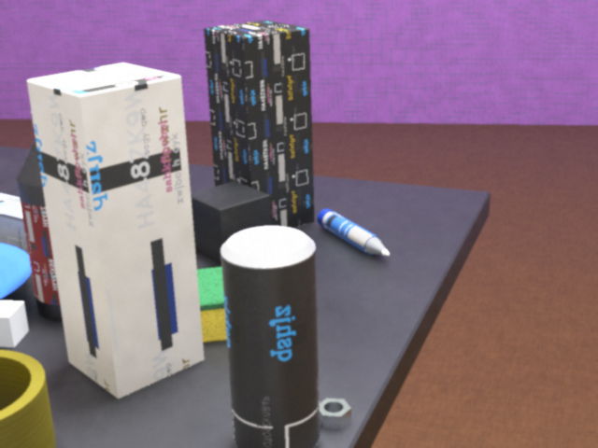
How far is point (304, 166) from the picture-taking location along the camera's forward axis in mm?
840

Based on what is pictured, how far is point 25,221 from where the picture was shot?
0.662 m

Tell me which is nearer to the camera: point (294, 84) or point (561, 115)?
point (294, 84)

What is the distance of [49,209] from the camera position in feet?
1.883

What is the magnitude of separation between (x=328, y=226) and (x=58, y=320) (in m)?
0.278

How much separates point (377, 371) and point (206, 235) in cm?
24.9

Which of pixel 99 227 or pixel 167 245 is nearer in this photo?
pixel 99 227

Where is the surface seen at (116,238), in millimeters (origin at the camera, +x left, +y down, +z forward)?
(116, 9, 540)

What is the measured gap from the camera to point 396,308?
0.686 m

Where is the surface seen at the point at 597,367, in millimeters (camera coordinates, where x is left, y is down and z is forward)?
(-668, 321, 1905)

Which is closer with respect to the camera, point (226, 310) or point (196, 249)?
point (226, 310)

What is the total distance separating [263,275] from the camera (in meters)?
0.455

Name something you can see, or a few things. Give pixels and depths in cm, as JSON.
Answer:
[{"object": "block", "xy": [226, 215], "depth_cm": 75.8}]

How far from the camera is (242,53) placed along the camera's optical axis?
0.768 metres

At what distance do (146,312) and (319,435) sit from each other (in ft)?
0.475

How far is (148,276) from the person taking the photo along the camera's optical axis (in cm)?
56.5

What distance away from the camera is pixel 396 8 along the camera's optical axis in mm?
3730

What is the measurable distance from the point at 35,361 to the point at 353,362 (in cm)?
21.8
